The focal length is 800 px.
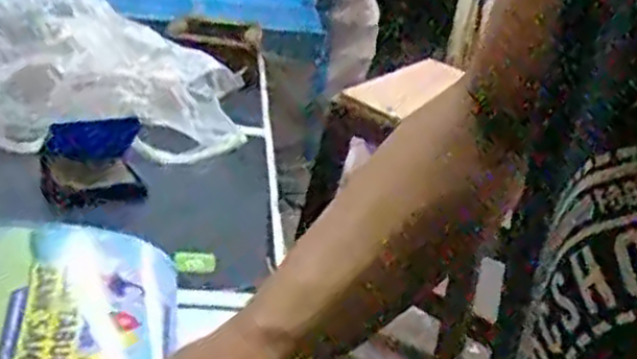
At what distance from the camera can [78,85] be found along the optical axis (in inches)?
26.07

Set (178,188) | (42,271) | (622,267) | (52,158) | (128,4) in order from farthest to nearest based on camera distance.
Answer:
(128,4) > (178,188) > (52,158) > (42,271) > (622,267)

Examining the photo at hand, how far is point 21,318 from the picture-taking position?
39.7cm

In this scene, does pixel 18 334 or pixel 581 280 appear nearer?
pixel 581 280

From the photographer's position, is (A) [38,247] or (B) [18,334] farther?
(A) [38,247]

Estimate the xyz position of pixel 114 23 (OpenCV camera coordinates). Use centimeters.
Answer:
(-18.7, -14.2, 75.0)

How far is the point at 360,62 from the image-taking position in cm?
256.2

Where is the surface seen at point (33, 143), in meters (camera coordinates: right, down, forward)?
(-0.230, -0.028, 0.656)

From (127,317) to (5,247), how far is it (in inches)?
3.22

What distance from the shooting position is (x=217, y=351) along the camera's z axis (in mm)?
347

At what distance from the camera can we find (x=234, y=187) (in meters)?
0.684

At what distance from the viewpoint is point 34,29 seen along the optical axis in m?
0.726

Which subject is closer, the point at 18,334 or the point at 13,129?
the point at 18,334

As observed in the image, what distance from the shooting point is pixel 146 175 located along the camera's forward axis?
2.062ft

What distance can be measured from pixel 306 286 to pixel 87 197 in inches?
10.74

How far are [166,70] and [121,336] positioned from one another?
1.159ft

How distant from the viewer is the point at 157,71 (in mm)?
701

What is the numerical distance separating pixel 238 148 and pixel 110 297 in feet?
0.964

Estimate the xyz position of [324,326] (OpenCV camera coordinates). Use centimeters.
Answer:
(0.3, 6.6, 35.2)

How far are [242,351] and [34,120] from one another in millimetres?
393

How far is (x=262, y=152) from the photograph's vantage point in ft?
2.345

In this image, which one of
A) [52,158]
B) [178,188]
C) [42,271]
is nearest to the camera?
[42,271]

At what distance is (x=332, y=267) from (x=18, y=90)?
39.4cm
